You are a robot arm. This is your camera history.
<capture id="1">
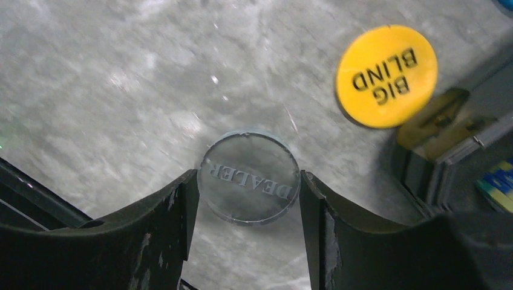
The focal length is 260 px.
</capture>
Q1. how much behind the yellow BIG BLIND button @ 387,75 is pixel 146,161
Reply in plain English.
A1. Approximately 20 mm.

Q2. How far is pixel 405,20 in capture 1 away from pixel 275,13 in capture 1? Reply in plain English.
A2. Best guess: 64 mm.

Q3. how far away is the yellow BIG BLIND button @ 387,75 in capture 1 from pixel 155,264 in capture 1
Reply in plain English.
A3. ~130 mm

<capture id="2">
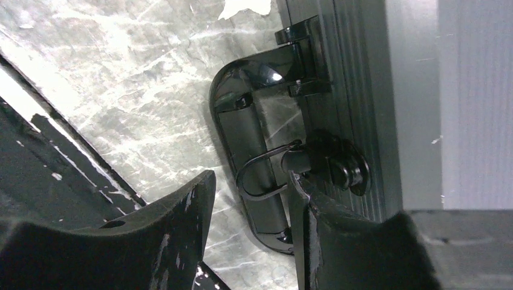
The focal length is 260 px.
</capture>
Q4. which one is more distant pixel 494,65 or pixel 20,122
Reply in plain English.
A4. Pixel 20,122, by depth.

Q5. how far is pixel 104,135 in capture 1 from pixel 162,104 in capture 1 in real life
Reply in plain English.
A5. Just about 40 mm.

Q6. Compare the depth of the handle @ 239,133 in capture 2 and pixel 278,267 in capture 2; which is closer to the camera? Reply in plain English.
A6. Pretty sure it's the handle @ 239,133 in capture 2.

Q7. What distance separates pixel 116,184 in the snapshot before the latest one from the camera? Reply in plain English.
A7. I'd estimate 156 mm.

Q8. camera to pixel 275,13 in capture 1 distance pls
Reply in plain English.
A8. Depth: 128 mm.

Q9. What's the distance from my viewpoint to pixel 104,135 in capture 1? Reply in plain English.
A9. The depth is 148 mm.

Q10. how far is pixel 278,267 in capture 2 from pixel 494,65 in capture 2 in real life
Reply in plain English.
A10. ~189 mm

